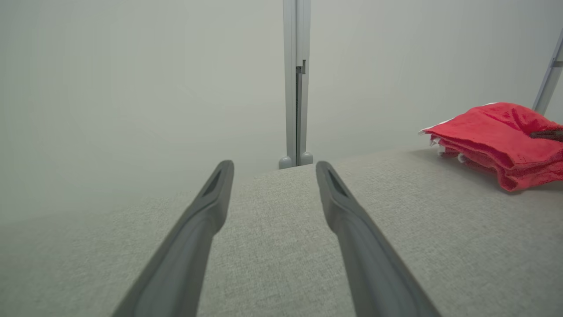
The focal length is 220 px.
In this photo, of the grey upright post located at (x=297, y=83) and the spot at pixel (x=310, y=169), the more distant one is the grey upright post located at (x=297, y=83).
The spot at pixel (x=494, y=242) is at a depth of 176mm.
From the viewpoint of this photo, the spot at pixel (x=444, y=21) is 593mm away.
